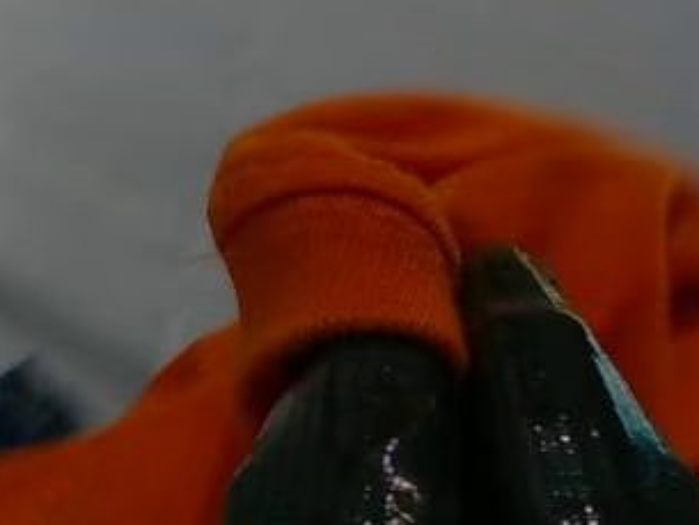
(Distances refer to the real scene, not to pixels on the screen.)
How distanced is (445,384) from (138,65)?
0.830 feet

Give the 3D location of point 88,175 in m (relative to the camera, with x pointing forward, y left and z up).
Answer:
(0.262, 0.074, 0.024)

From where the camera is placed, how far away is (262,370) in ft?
0.24

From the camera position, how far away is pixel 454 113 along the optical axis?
0.12 meters

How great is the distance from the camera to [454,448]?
6.5cm

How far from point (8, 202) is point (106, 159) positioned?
3.4cm

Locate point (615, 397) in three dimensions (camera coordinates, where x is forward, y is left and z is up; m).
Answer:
(0.066, -0.019, -0.010)

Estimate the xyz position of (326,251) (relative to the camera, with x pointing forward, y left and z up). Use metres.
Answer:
(0.078, 0.002, 0.001)

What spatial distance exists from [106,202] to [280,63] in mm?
104

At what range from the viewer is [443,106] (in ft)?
0.40

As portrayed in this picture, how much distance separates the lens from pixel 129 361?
0.23m

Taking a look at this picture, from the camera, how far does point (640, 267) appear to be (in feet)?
0.36

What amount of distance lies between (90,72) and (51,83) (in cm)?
1.5

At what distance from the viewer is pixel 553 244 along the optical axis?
109mm

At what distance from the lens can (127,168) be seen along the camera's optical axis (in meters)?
0.27

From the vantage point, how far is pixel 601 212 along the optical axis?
0.11 m
